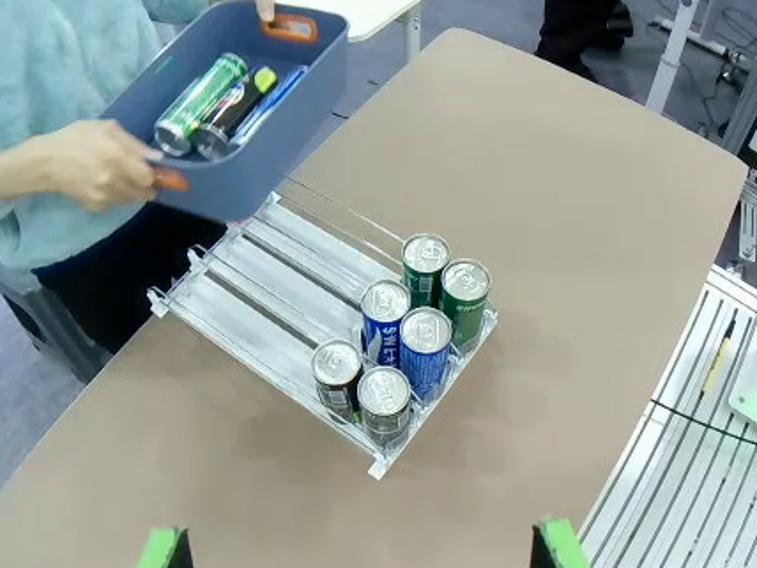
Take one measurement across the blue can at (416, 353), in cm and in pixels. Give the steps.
Real size: about 4.6 cm
Opposite edges: (400, 352), (446, 357)
Size in the image = sqrt((446 - 400)^2 + (357 - 352)^2) = 46 px
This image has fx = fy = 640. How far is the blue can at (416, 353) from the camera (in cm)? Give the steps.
Distance from the camera = focal length * real size / size in the image = 640 * 4.6 / 46 = 64.0 cm
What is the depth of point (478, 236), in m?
0.849
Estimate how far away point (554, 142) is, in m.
0.927
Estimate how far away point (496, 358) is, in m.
0.765
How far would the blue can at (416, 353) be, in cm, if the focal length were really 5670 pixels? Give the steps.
Distance from the camera = focal length * real size / size in the image = 5670 * 4.6 / 46 = 567.0 cm
